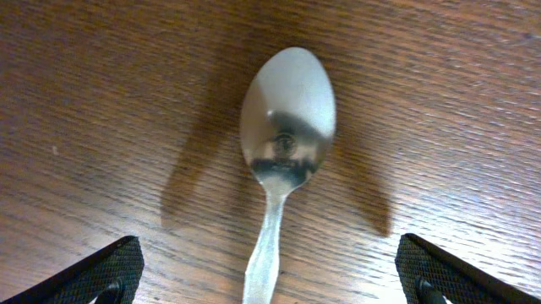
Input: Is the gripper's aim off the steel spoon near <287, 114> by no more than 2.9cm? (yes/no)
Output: No.
